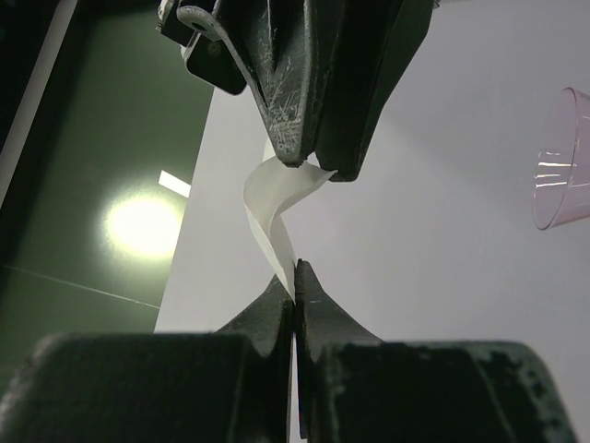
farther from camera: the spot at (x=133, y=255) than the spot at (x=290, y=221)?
Yep
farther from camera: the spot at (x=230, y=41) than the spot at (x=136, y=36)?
Nope
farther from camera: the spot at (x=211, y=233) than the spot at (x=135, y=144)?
Nope
